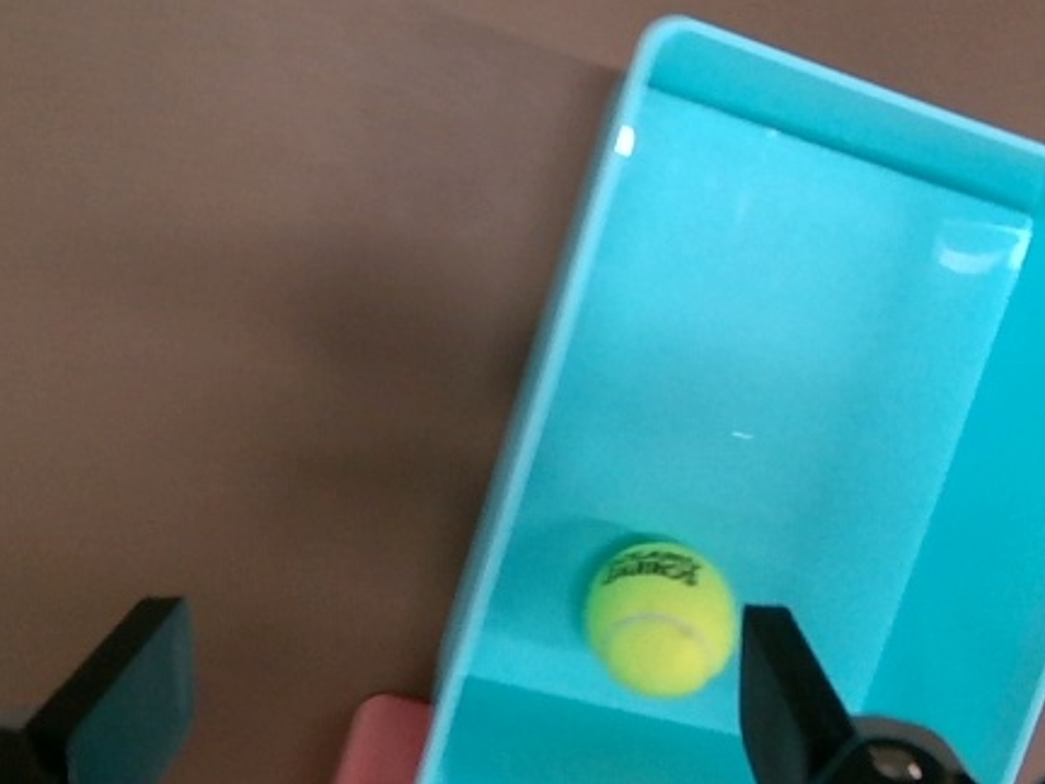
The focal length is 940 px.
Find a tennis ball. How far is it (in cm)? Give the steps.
Pixel: (661, 620)
Edges: (660, 543), (660, 695)
Size in the image = 695 - 543 = 152 px
Physical size ≈ 6.5 cm
Depth = focal length * physical size / size in the image = 940 * 6.5 / 152 = 40.2 cm
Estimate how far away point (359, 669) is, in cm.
45.5
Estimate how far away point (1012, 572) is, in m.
0.419
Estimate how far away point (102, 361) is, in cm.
42.4
